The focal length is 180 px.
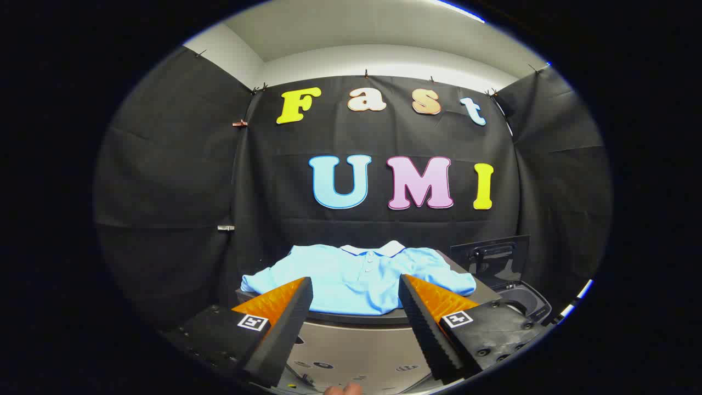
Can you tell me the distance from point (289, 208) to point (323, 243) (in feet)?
0.92

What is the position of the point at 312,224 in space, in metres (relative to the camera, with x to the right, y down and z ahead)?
(-0.221, 0.119, 0.926)

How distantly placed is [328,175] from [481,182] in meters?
0.89

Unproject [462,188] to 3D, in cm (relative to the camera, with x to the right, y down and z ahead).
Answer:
(59.9, -10.3, 87.6)

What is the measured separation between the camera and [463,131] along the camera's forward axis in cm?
87.0

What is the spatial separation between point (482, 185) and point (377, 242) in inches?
28.94

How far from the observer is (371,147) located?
910mm

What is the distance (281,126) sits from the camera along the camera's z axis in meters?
0.93

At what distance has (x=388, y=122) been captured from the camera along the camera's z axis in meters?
0.90

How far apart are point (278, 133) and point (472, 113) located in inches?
50.00

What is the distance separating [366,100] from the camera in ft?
2.98

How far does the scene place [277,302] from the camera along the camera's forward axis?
91mm

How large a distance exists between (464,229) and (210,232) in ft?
4.62

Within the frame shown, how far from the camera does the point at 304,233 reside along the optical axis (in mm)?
929

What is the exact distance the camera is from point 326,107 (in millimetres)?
917

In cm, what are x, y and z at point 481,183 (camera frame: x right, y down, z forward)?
(74.5, -14.6, 86.5)

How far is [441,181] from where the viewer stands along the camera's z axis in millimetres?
887

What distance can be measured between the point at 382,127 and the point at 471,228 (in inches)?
32.84
